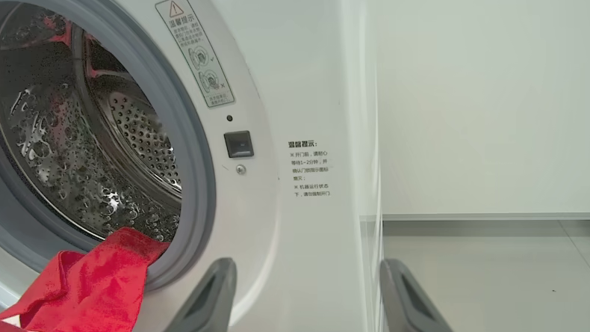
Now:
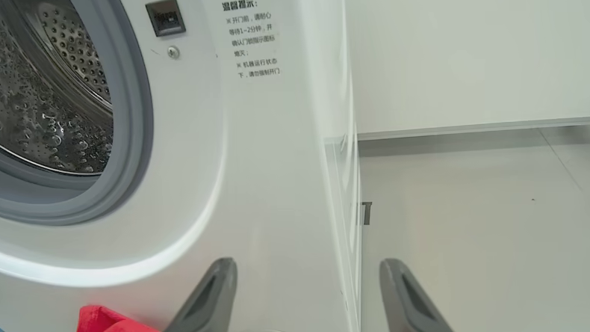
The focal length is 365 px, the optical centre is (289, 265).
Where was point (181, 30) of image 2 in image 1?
[250, 154]
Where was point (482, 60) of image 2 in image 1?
[502, 157]
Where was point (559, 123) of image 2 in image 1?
[577, 216]
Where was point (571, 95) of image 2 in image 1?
[588, 192]
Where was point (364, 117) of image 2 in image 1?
[391, 199]
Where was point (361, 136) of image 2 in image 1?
[387, 218]
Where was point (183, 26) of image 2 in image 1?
[252, 151]
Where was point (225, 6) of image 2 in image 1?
[290, 144]
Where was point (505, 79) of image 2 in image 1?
[525, 175]
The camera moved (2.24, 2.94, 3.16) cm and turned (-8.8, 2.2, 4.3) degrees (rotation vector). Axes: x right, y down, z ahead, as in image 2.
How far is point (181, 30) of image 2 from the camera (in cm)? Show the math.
In image 1: (250, 154)
Lens distortion: small
With the camera's turn undone = (250, 154) rotated by (8.8, -2.2, -4.3) degrees = (222, 93)
Parallax in y = 93 - 30 = 63 px
Pixels from centre = 93 - 265 = -172 px
Depth = (focal length * move down - pixels from centre * move ahead) / parallax = (365 * 2.94 - (-172) * 3.16) / 63 = (1073.1 - (-543.52)) / 63 = 1616.62 / 63 = 25.7 cm
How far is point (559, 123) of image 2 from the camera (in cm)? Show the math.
In image 1: (577, 216)
Lens distortion: too large to triangulate
Depth: about 84.4 cm
